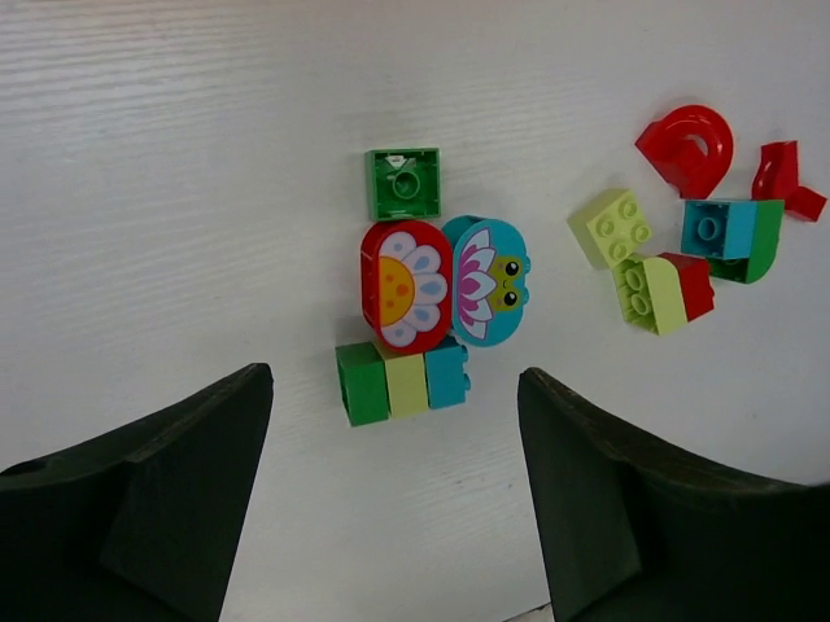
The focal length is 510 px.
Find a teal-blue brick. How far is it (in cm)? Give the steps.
Position in the image: (448, 382)
Endpoints: (444, 340), (451, 406)
Size in the image = sqrt((451 - 444)^2 + (406 - 340)^2) = 66 px
True size ≈ 3.4 cm
Depth = focal length * true size / size in the image = 510 * 3.4 / 66 = 26.3 cm
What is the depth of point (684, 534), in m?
0.058
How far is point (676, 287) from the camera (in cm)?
27.4
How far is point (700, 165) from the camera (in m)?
0.273
